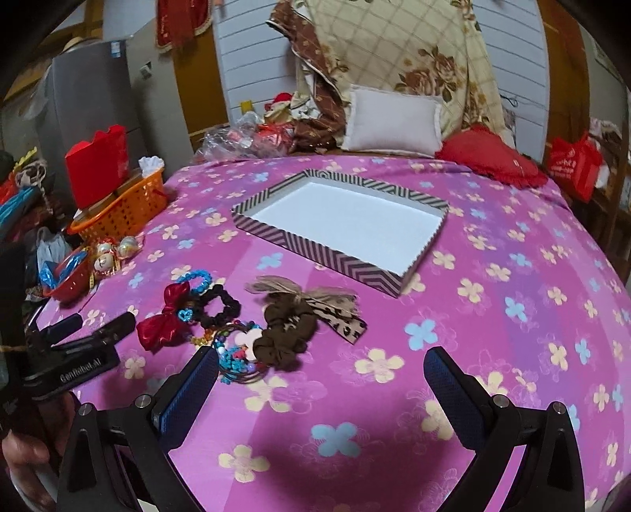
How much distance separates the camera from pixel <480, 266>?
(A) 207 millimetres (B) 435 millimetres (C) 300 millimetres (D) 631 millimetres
C
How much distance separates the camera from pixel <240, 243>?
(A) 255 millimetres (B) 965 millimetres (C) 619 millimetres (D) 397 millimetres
D
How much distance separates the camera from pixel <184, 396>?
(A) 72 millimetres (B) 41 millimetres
A
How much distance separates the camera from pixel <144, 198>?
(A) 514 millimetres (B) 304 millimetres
A
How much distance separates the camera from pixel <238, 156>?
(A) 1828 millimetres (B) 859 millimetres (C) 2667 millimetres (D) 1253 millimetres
B
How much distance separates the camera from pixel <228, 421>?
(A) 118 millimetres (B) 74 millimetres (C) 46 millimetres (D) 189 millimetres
D
